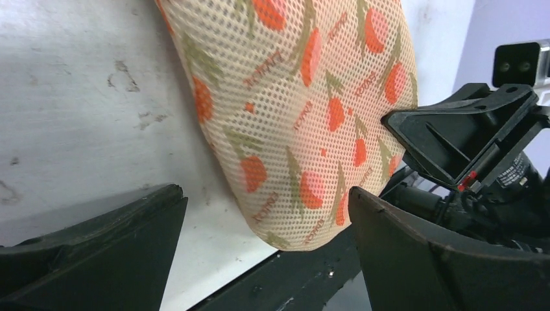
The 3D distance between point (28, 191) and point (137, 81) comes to 5.9 cm.
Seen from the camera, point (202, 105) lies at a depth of 12.4 cm.
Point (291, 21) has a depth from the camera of 12.6 cm.
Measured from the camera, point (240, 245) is 20.5 cm away.
